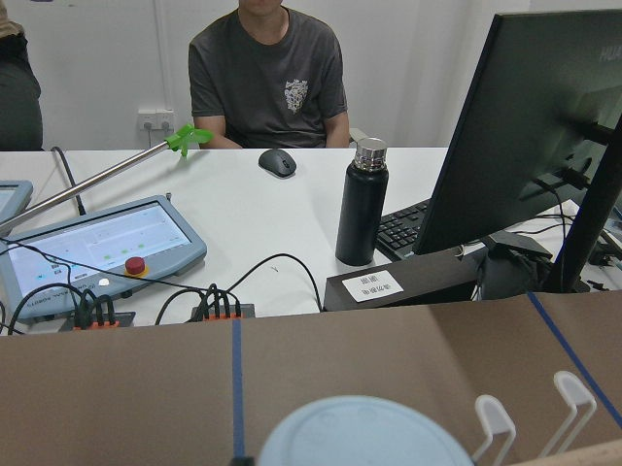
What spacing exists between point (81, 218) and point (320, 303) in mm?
460

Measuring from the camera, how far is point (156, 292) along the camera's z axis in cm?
72.0

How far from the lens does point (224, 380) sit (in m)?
0.480

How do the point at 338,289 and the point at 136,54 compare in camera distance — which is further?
the point at 136,54

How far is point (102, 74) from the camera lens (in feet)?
6.975

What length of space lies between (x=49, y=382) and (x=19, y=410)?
36 millimetres

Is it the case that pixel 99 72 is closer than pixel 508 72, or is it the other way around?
pixel 508 72

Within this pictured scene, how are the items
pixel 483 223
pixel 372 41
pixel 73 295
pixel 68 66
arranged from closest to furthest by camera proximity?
pixel 73 295 < pixel 483 223 < pixel 68 66 < pixel 372 41

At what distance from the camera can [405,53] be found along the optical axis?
7.677ft

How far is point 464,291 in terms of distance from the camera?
27.72 inches

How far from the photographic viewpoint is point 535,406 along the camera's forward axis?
1.575 feet

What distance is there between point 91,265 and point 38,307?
10.4 centimetres

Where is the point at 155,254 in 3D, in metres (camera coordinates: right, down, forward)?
(-0.260, 0.039, 0.749)

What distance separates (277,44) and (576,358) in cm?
109.2

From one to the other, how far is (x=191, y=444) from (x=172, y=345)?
124mm

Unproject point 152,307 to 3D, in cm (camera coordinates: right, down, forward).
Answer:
(-24.7, 11.7, 69.5)

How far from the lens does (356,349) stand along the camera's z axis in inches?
20.72

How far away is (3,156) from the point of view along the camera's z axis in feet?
3.423

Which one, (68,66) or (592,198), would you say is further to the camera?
(68,66)

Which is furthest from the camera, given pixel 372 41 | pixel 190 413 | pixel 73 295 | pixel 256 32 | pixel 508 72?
pixel 372 41

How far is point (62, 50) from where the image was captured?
2.040 metres

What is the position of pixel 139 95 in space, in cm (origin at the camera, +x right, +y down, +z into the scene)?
(-85.1, -67.1, 221.4)

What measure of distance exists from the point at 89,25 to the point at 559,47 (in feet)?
6.839
